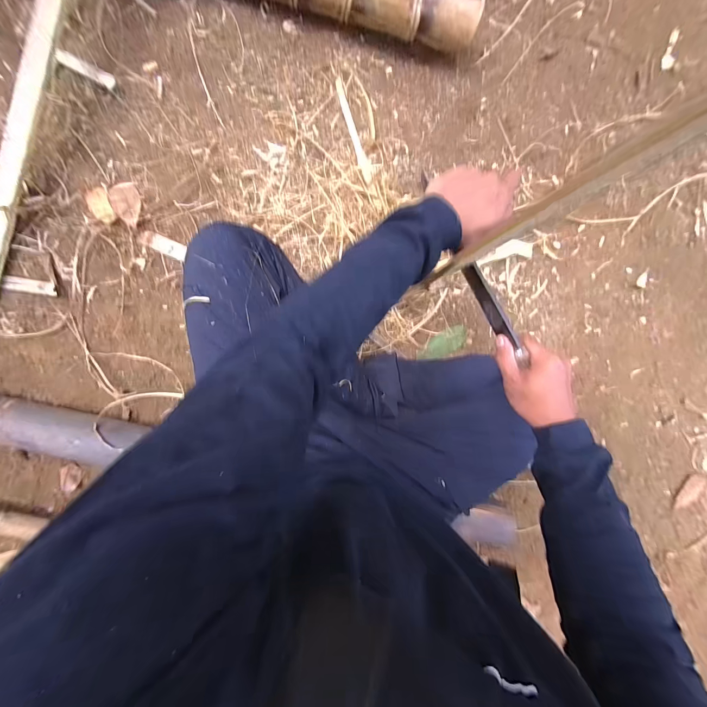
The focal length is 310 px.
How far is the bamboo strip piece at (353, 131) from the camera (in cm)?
63.0
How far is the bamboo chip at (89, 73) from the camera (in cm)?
59.8
